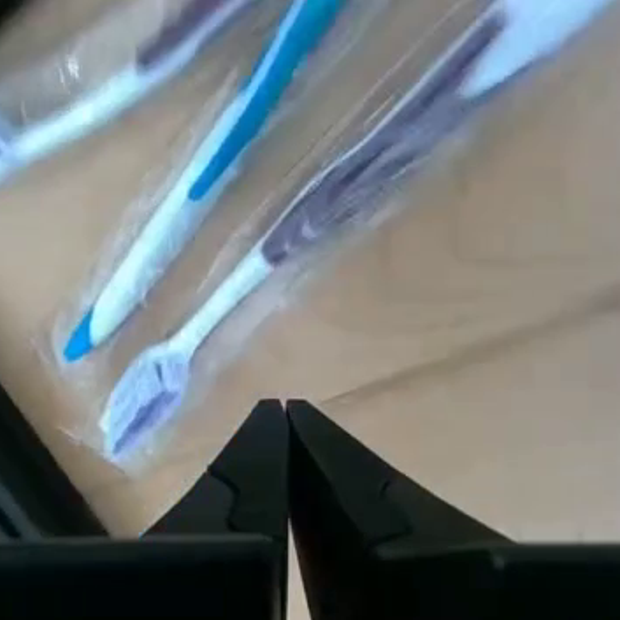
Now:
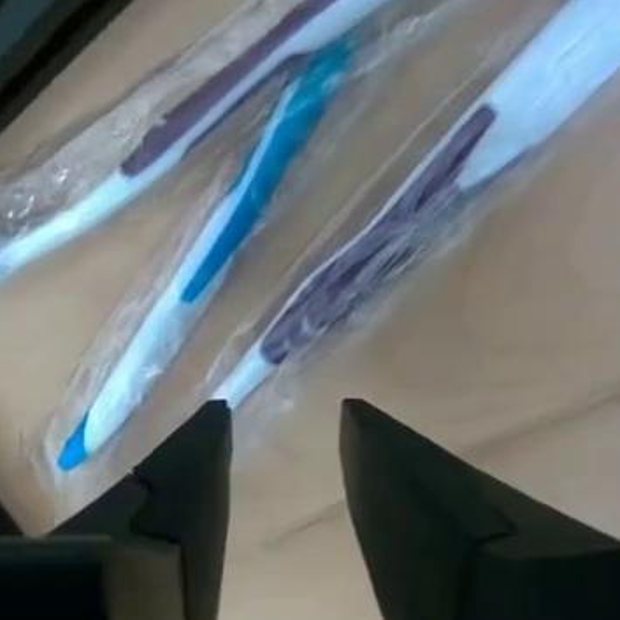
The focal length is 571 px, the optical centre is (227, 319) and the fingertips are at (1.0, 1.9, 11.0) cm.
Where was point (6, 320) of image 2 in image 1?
[17, 214]
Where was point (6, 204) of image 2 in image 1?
[22, 93]
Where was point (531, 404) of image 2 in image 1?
[516, 313]
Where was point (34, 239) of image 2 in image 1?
[49, 131]
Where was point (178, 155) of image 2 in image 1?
[194, 49]
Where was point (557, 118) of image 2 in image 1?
[568, 25]
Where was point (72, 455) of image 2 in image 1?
[77, 347]
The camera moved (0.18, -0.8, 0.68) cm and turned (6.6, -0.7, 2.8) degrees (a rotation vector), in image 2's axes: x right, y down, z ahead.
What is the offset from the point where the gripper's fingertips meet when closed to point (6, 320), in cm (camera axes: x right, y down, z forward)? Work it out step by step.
In image 1: (17, 214)
Lens distortion: small
Without the rotation = (17, 214) rotated by (-6.6, 0.7, -2.8) degrees = (24, 291)
Disparity in y = 291 - 320 = -29 px
Pixels from centre = 291 - 319 = -28 px
Depth = (focal length × move down - pixels from centre × move ahead) / disparity = (571 × (-0.8) - (-28) × 0.68) / (-29) = (-456.8 - (-19.04)) / (-29) = -437.76 / (-29) = 15.1 cm
Right of the camera = (x - centre x) × depth / focal length = (6 - 227) × 15.1 / 571 = -5.8 cm
Down from the camera = (y - centre y) × depth / focal length = (320 - 319) × 15.1 / 571 = 0.0 cm
Offset = (right, down, depth) - fingertips = (-5.8, 0.0, 15.1) - (1.0, 1.9, 11.0) = (-6.8, -1.9, 4.1) cm
Between the fingers? no
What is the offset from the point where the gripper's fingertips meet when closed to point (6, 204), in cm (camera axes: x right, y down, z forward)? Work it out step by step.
In image 1: (22, 93)
Lens distortion: small
Without the rotation = (22, 93) rotated by (-6.6, 0.7, -2.8) degrees = (28, 176)
Disparity in y = 176 - 204 = -28 px
Pixels from centre = 176 - 319 = -143 px
Depth = (focal length × move down - pixels from centre × move ahead) / disparity = (571 × (-0.8) - (-143) × 0.68) / (-28) = (-456.8 - (-97.24)) / (-28) = -359.56 / (-28) = 12.8 cm
Right of the camera = (x - centre x) × depth / focal length = (6 - 227) × 12.8 / 571 = -5.0 cm
Down from the camera = (y - centre y) × depth / focal length = (204 - 319) × 12.8 / 571 = -2.6 cm
Offset = (right, down, depth) - fingertips = (-5.0, -2.6, 12.8) - (1.0, 1.9, 11.0) = (-6.0, -4.5, 1.8) cm
Between the fingers? no
